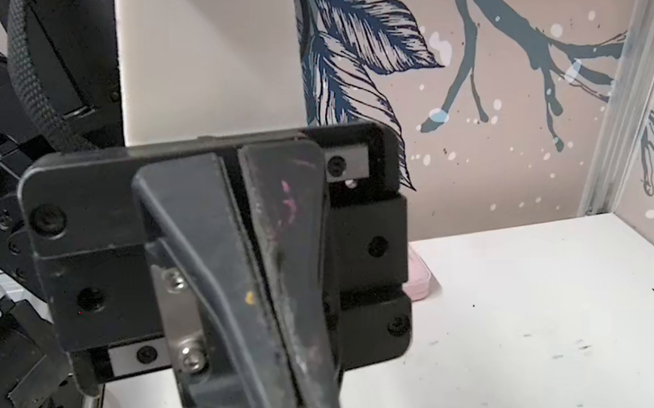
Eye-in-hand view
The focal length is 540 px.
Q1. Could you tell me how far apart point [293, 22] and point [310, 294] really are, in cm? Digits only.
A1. 7.5

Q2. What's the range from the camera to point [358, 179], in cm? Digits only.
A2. 16.8

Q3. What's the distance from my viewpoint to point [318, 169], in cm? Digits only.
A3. 13.3

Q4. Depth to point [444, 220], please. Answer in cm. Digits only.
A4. 81.9

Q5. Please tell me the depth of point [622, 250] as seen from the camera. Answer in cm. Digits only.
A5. 71.4

